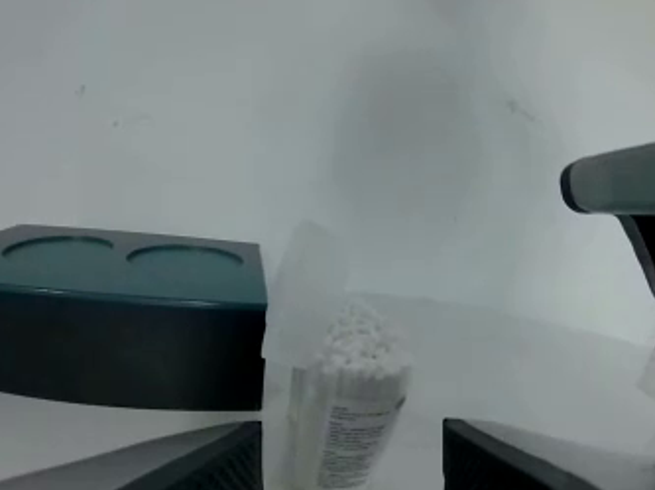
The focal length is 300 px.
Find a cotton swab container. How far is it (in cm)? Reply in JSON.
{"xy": [351, 396], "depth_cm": 9.9}
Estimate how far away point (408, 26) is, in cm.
31.0
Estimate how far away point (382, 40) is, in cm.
30.9
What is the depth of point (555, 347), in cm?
37.0
